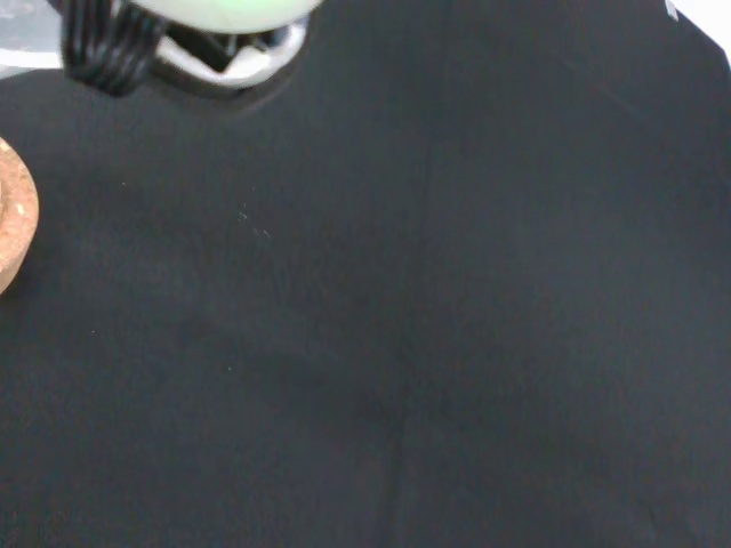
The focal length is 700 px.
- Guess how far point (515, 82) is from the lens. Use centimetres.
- 60.2 centimetres.
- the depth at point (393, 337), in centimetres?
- 38.6 centimetres.
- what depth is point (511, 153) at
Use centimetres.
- 54.5 centimetres.
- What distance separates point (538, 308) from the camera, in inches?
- 18.5 inches.
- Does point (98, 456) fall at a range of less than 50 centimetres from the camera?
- Yes.
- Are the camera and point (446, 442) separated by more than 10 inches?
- Yes.
